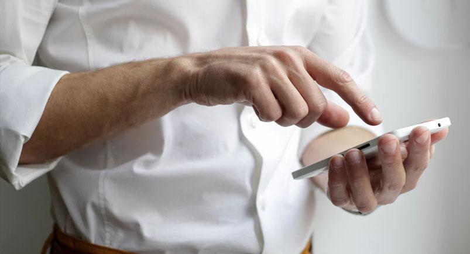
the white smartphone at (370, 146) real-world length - 5.4 inches
